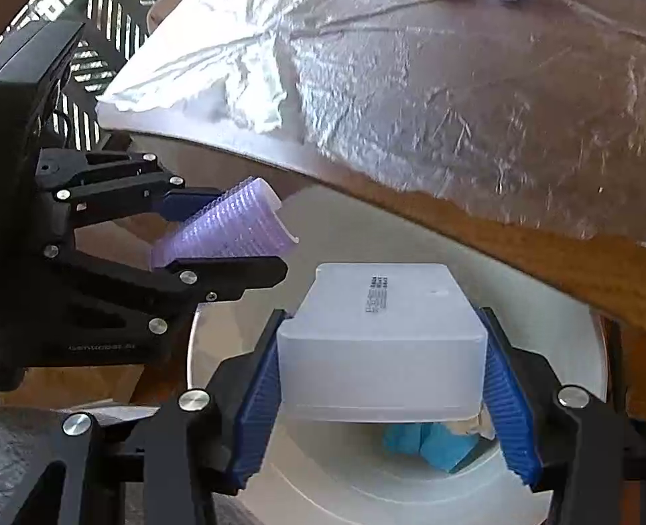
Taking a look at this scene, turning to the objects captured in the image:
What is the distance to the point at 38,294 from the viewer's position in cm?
11.8

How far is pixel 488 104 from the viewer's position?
0.616ft

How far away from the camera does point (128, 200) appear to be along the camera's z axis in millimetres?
181

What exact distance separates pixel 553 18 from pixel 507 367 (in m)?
0.221

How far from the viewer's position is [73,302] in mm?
124

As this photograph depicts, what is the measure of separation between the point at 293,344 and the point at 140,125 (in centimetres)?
29.4

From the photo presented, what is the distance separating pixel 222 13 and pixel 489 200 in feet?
1.062

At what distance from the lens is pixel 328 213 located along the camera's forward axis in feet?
1.041

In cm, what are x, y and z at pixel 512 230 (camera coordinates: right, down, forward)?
(8.0, -1.3, 16.3)

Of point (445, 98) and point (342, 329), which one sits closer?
point (342, 329)

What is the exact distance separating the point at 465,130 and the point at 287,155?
100 mm

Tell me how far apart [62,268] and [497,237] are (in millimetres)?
174

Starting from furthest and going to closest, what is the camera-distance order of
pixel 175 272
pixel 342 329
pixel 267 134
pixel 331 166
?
1. pixel 267 134
2. pixel 331 166
3. pixel 175 272
4. pixel 342 329

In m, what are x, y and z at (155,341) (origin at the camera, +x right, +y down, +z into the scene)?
(-0.056, 0.027, 0.129)

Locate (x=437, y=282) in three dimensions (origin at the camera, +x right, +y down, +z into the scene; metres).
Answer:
(0.040, 0.007, 0.144)

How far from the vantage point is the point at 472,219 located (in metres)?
0.172

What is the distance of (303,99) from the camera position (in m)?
0.243

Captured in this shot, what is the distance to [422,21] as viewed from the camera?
0.229 m

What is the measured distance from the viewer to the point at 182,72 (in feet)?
1.056

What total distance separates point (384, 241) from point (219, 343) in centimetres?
15.3

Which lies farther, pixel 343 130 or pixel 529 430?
pixel 343 130

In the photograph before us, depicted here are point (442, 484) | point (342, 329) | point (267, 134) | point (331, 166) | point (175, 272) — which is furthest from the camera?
point (442, 484)

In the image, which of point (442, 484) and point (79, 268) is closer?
point (79, 268)
